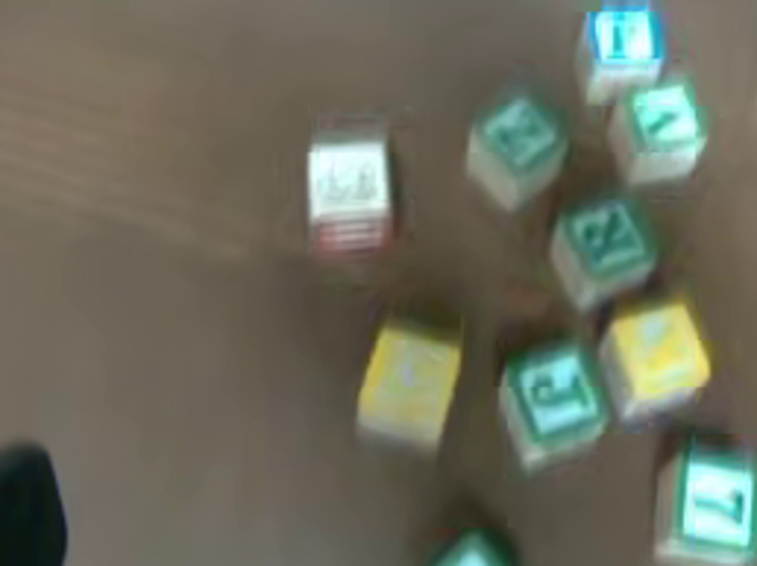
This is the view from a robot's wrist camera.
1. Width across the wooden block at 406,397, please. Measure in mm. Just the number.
31
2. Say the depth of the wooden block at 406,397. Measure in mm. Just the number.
332
